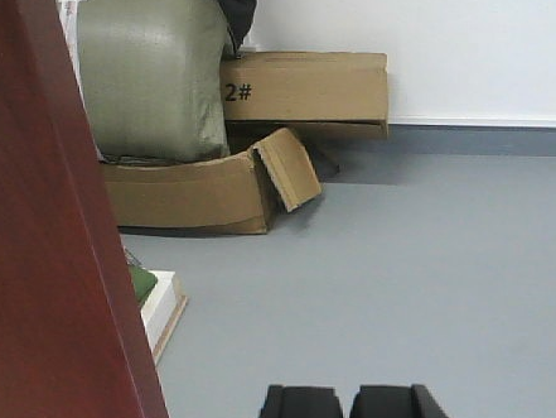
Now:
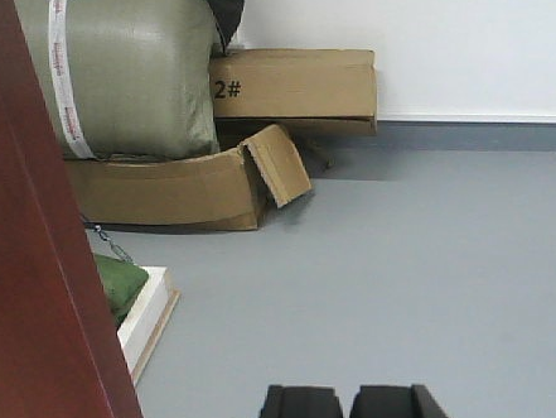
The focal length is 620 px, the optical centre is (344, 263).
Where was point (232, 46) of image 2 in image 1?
[243, 48]
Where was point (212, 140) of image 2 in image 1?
[222, 144]
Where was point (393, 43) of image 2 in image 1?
[405, 46]
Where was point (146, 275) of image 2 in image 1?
[155, 280]
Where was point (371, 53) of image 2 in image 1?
[383, 56]
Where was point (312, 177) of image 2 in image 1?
[322, 181]
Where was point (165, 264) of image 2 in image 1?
[173, 268]
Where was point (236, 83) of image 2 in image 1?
[247, 86]
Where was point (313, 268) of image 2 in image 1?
[322, 273]
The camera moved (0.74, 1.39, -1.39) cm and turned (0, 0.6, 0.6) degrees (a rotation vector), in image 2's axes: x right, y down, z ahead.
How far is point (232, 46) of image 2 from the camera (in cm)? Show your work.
In image 1: (243, 48)
Lens distortion: small
With the camera's turn undone = (243, 48) rotated by (0, -0.6, -0.6) degrees = (234, 49)
Parallax in y = 49 - 46 = 3 px, too small to triangulate
Depth by eye ≈ 204.4 cm
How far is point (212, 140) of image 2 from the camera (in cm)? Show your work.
In image 1: (222, 144)
Lens distortion: small
With the camera's turn undone = (222, 144) rotated by (0, -0.6, -0.6) degrees = (214, 145)
Parallax in y = 145 - 140 = 5 px, too small to triangulate
Depth by eye ≈ 166.7 cm
